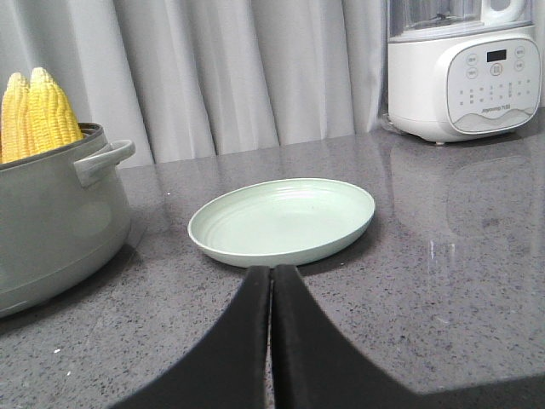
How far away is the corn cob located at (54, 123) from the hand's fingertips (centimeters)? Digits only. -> 41.4
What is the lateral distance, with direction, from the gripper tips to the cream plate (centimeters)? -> 3.0 right
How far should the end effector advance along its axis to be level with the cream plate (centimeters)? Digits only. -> 32.8
